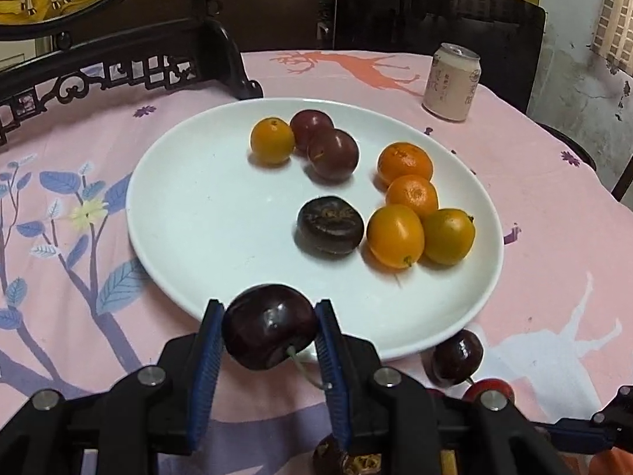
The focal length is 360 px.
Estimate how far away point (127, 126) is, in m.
0.346
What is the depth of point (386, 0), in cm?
91.7
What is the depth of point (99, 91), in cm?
40.5
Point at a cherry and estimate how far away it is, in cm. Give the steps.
Pixel: (268, 333)
Edge pixels: (226, 349), (308, 300)
Span in pixels = √((308 - 226)² + (349 - 300)²) = 96 px
True span ≈ 3.0 cm
Distance from the camera = focal length × true span / span in pixels = 360 × 3.0 / 96 = 11.2 cm
